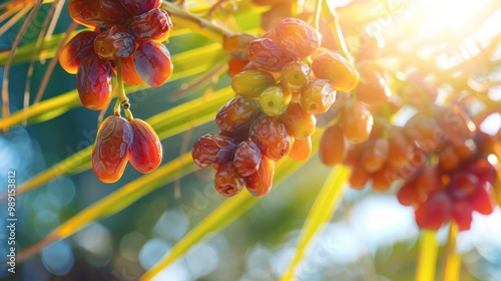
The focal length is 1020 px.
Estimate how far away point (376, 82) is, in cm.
75.7
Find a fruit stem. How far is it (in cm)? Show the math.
Position in the image: (121, 93)
Edges: (117, 59), (128, 119)
Span in the image = √((128 − 117)² + (119 − 59)²) = 61 px
True span ≈ 3.6 cm
Depth = focal length × true span / span in the image = 1020 × 3.6 / 61 = 60.2 cm
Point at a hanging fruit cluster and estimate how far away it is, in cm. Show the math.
Position in the image: (273, 106)
Edges: (218, 191), (317, 32)
Span in the image = √((317 − 218)² + (191 − 32)²) = 187 px
True span ≈ 11.2 cm
Depth = focal length × true span / span in the image = 1020 × 11.2 / 187 = 61.1 cm
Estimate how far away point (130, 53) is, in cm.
60.3
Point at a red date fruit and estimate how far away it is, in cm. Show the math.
Position in the image: (111, 149)
Edges: (104, 182), (118, 116)
Span in the image = √((118 − 104)² + (182 − 116)²) = 67 px
True span ≈ 3.9 cm
Depth = focal length × true span / span in the image = 1020 × 3.9 / 67 = 59.4 cm
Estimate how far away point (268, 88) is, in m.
0.61
